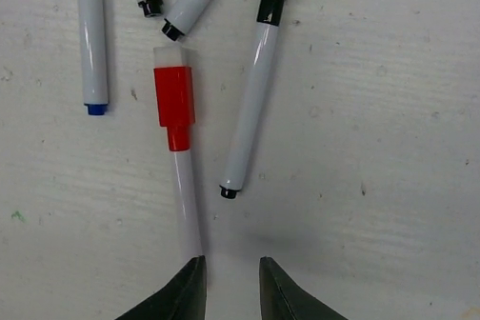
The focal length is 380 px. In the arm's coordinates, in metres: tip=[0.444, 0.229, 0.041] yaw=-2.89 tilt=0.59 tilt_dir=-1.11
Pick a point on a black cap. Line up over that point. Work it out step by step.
Black cap: pixel (152, 6)
Going straight down, the gripper lands at: (239, 223)
Offset right in the picture ≈ -0.032 m
Offset up in the picture ≈ 0.090 m
Picture right, in the arm's axes = (cos(yaw), sin(yaw)) = (cos(-2.89), sin(-2.89)) = (-0.969, -0.249)
Picture up, in the arm's axes = (-sin(yaw), cos(yaw)) = (0.249, -0.969)
Move = offset right * picture right + offset up * picture up = -0.032 * (-0.969, -0.249) + 0.090 * (0.249, -0.969) = (0.053, -0.079) m
New position = tip + move = (0.444, 0.229) + (0.053, -0.079) = (0.497, 0.150) m
Distance to move = sqrt(0.053^2 + (-0.079)^2) = 0.095 m
Lined up before the move (within 0.02 m)? 0.095 >= 0.02, so no
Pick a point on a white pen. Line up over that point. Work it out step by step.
White pen: pixel (95, 94)
Going straight down, the gripper lands at: (239, 223)
Offset right in the picture ≈ -0.059 m
Offset up in the picture ≈ 0.057 m
Picture right, in the arm's axes = (cos(yaw), sin(yaw)) = (cos(-2.89), sin(-2.89)) = (-0.969, -0.249)
Picture up, in the arm's axes = (-sin(yaw), cos(yaw)) = (0.249, -0.969)
Move = offset right * picture right + offset up * picture up = -0.059 * (-0.969, -0.249) + 0.057 * (0.249, -0.969) = (0.071, -0.041) m
New position = tip + move = (0.444, 0.229) + (0.071, -0.041) = (0.515, 0.188) m
Distance to move = sqrt(0.071^2 + (-0.041)^2) = 0.082 m
Lined up before the move (within 0.02 m)? 0.082 >= 0.02, so no
